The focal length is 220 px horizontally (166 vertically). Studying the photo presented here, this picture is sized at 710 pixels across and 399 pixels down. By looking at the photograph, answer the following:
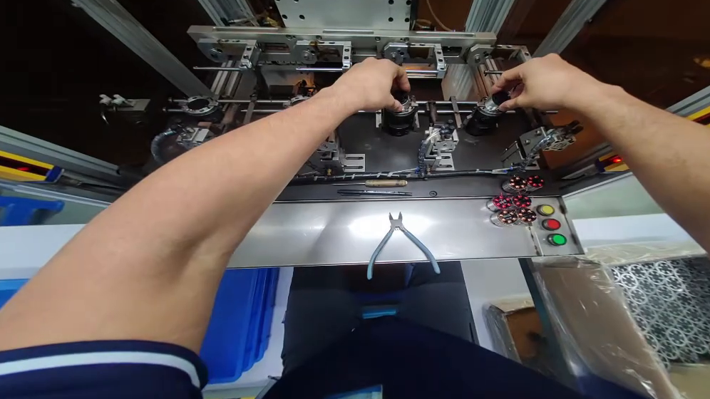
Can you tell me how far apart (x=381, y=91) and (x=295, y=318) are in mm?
701

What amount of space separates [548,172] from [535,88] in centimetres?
25.4

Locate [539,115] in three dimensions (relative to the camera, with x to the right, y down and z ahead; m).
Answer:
(0.420, -0.253, 0.429)

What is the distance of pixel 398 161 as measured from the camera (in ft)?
1.526

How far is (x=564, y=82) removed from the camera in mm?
230

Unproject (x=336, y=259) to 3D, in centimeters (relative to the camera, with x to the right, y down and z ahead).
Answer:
(-4.9, 23.4, 68.6)

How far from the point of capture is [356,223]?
0.688m

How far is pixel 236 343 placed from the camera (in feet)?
2.808

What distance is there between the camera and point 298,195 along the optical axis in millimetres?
452

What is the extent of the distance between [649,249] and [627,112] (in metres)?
0.420

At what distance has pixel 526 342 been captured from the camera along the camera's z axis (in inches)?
30.21

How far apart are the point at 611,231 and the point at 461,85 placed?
1.012 m

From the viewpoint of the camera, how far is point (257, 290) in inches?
37.54

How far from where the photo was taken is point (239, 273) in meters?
0.890

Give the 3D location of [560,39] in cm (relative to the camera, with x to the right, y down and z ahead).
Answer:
(47.5, -49.3, 41.8)

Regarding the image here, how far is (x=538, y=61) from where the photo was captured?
257 mm
